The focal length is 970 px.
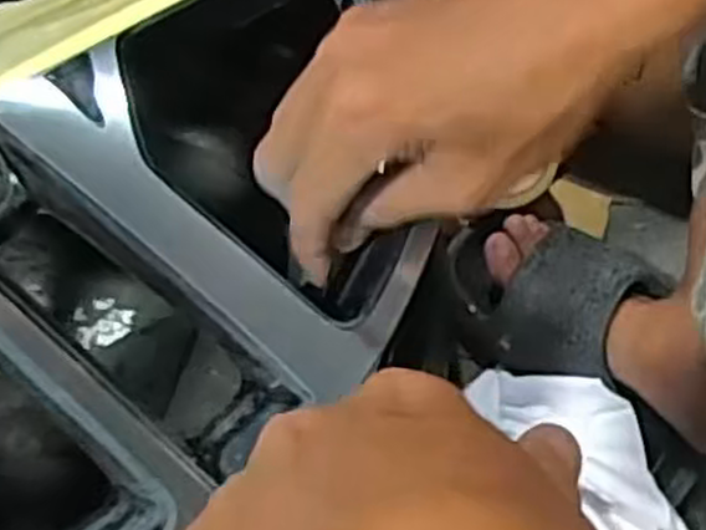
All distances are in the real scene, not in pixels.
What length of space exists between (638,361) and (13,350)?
41.6cm

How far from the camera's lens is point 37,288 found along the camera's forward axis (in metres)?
0.75

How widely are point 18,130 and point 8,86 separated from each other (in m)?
0.02

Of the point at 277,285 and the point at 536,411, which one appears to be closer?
the point at 277,285

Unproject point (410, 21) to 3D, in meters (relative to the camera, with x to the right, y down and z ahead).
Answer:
(0.019, -0.081, 0.318)

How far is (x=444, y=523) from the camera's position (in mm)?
139

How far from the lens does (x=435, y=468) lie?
0.516 ft

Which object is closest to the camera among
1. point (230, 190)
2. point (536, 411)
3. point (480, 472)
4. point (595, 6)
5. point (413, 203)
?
point (480, 472)

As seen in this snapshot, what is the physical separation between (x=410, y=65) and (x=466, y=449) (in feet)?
0.57

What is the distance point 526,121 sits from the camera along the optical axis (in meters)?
0.31

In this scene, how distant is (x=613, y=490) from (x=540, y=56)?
41.8 centimetres

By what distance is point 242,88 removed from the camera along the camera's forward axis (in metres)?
0.70

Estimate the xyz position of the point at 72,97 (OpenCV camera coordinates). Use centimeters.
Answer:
(-11.5, -6.9, 40.9)

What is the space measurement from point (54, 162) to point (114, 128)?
0.087ft

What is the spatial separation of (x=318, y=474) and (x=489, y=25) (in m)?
0.18

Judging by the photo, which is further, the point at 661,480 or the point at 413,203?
the point at 661,480

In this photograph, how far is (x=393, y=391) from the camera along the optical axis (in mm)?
193

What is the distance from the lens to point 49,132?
0.40 meters

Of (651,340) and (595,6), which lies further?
(651,340)

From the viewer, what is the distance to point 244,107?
0.72 m

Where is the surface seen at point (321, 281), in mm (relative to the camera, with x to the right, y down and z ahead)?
(-12, 6, 380)

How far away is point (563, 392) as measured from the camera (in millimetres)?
672

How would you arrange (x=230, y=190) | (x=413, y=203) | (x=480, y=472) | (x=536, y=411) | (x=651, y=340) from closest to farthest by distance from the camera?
1. (x=480, y=472)
2. (x=413, y=203)
3. (x=651, y=340)
4. (x=536, y=411)
5. (x=230, y=190)
